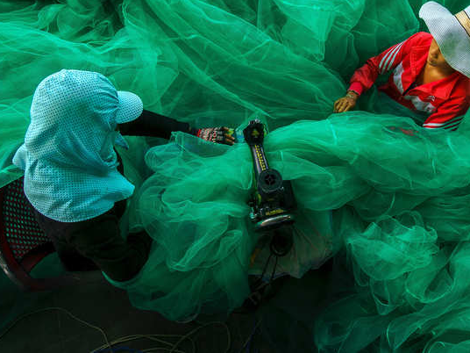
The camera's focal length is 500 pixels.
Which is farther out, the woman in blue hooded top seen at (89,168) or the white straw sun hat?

The white straw sun hat

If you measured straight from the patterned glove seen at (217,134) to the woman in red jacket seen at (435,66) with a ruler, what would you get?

88cm

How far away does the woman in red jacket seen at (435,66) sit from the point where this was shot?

193cm

